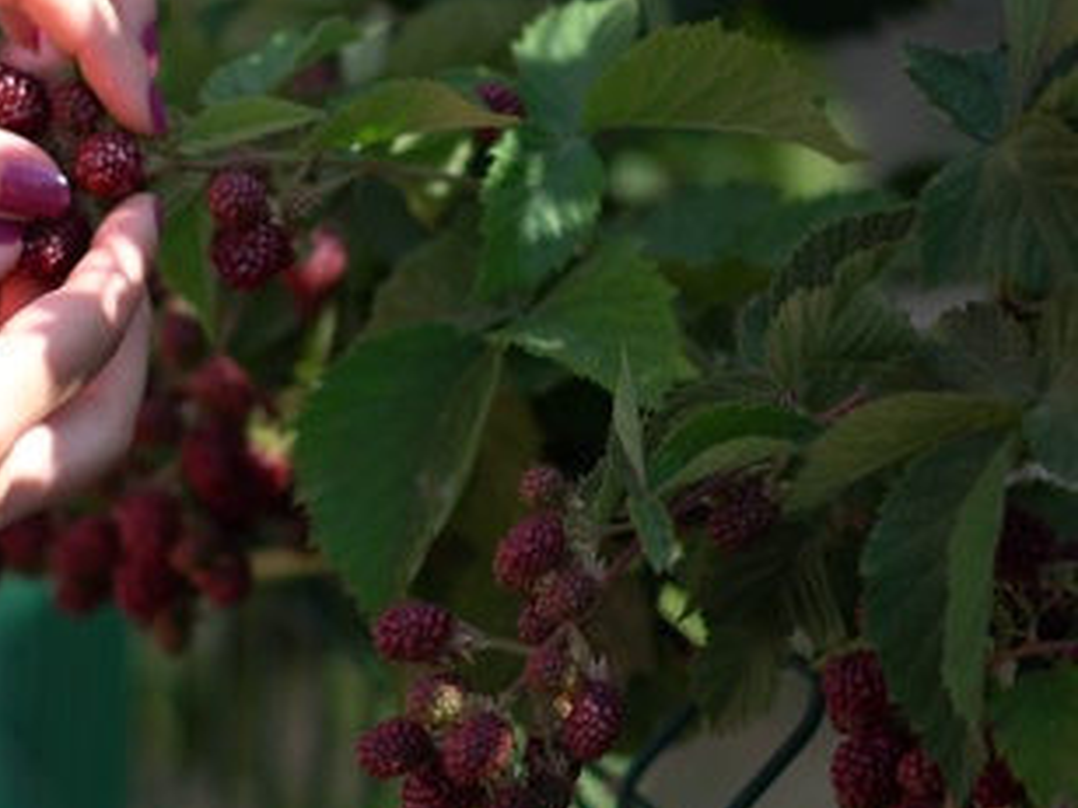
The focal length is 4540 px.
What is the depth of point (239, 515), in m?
1.324
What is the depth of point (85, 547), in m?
1.363
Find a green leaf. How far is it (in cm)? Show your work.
Location: (939, 592)
Edge pixels: (943, 445), (946, 778)
Size in the image = sqrt((946 - 943)^2 + (778 - 445)^2) = 333 px
True size: about 7.6 cm
Depth = focal length * true size / size in the image = 4540 * 7.6 / 333 = 103.6 cm
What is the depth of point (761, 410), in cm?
107.2
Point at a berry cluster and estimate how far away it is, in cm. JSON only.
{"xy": [509, 722], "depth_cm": 108.1}
